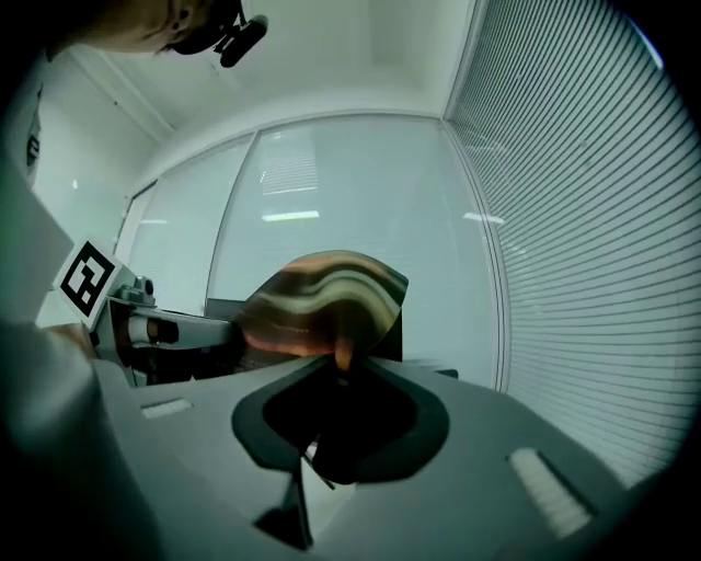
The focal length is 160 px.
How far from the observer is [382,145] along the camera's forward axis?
78.6cm

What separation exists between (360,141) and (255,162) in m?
0.68

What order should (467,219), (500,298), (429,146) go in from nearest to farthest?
(500,298) < (467,219) < (429,146)

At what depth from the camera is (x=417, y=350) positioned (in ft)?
1.85

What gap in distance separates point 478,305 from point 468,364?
24.0 centimetres

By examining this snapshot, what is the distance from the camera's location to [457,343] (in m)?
0.55

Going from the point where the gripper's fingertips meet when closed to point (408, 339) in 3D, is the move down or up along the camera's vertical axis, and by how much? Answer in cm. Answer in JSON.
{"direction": "down", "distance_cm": 17.6}

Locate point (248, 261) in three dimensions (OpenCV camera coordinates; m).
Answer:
(-0.481, -0.078, 0.710)

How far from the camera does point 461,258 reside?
618 millimetres

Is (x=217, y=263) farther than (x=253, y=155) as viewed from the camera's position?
No

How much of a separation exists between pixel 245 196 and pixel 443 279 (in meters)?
1.09

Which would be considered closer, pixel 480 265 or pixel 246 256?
pixel 480 265

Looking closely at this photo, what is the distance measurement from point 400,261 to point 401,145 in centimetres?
71.2

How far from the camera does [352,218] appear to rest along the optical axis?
70.2 centimetres

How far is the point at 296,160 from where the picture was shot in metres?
0.82

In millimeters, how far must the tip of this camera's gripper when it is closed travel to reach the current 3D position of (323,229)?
663

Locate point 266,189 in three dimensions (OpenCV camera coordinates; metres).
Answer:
(-0.459, -0.492, 0.796)

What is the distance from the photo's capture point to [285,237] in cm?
71.7

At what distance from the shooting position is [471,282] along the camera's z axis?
592mm

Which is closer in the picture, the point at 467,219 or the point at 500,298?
the point at 500,298

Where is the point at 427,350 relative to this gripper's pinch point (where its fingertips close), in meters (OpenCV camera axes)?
(0.300, 0.219, 0.453)

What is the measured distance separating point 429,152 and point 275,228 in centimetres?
93.2

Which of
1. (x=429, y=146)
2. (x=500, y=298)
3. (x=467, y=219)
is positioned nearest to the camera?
(x=500, y=298)

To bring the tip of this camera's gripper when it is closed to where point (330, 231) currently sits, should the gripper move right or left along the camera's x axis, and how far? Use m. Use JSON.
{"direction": "left", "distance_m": 0.077}

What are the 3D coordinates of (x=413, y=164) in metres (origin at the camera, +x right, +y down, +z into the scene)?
(0.334, -0.591, 0.736)

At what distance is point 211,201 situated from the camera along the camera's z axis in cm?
82.4

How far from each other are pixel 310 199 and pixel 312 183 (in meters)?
0.11
